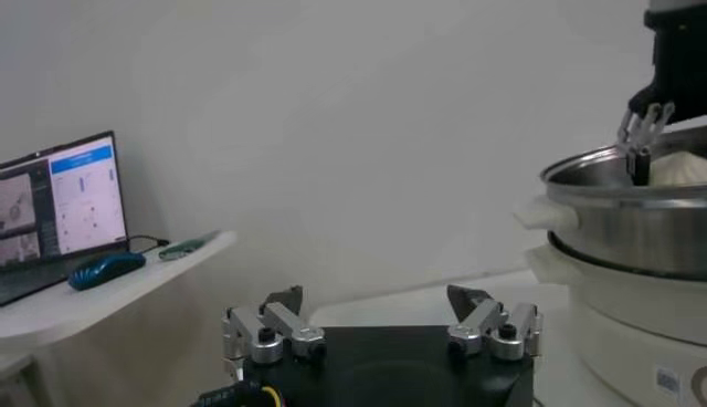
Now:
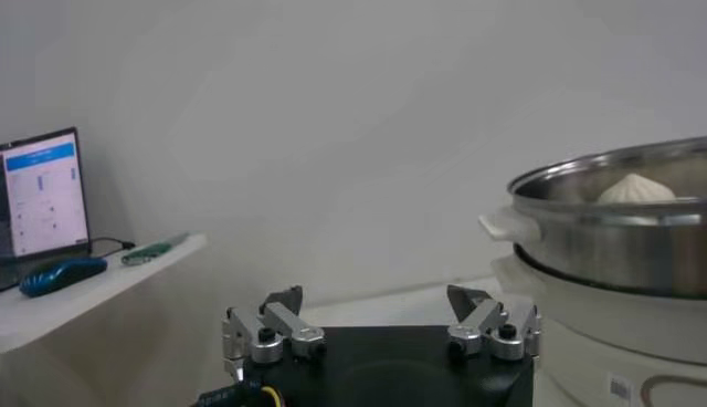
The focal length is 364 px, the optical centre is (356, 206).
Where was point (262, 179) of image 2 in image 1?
[289, 176]
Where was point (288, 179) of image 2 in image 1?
[315, 175]
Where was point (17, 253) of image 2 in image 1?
[62, 251]
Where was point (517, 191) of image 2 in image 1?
[551, 179]
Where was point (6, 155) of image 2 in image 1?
[50, 159]
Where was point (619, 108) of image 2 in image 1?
hidden
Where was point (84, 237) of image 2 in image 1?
[122, 235]
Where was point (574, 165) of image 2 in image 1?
[611, 152]
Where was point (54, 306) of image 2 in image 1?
[100, 298]
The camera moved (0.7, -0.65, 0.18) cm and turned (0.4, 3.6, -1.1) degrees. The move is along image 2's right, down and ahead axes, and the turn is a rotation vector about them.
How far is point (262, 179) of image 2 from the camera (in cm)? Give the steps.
In image 1: (289, 176)
Lens distortion: small
With the camera's turn undone = (289, 176) rotated by (-0.4, -3.6, 1.1) degrees = (266, 177)
Parallax in x = 266 − 262 = 4 px, too small to triangulate
Depth ≈ 72.6 cm
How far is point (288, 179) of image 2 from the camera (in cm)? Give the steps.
In image 1: (315, 175)
Lens distortion: small
With the camera's turn undone = (315, 175) rotated by (-0.4, -3.6, 1.1) degrees = (292, 176)
Parallax in x = 292 − 288 = 4 px, too small to triangulate
Depth ≈ 72.0 cm
